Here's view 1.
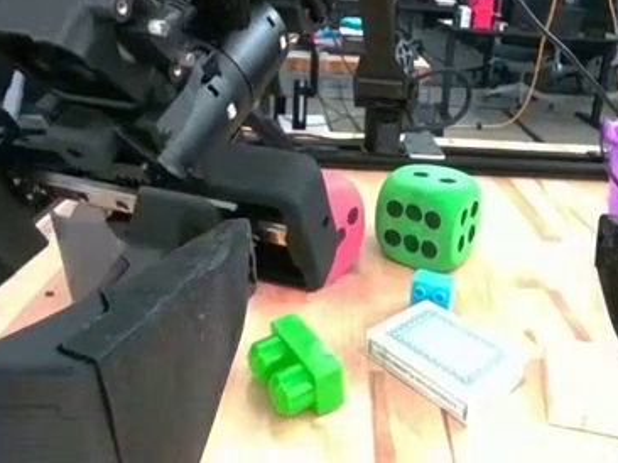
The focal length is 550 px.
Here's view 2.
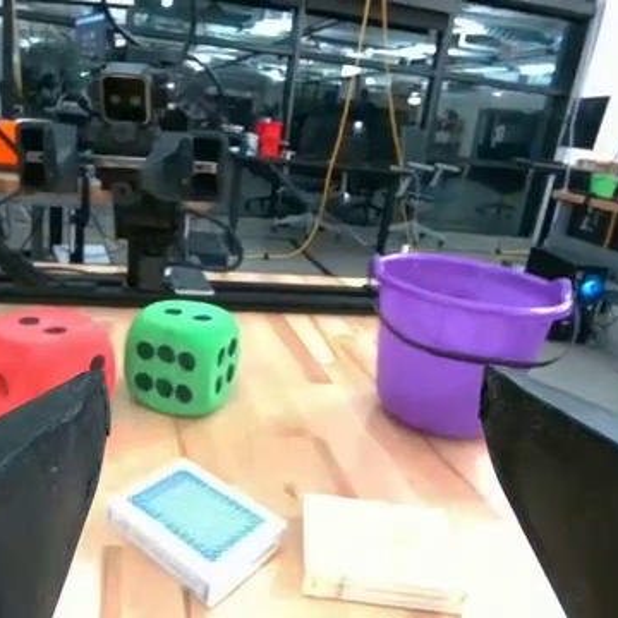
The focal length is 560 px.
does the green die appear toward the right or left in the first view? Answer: right
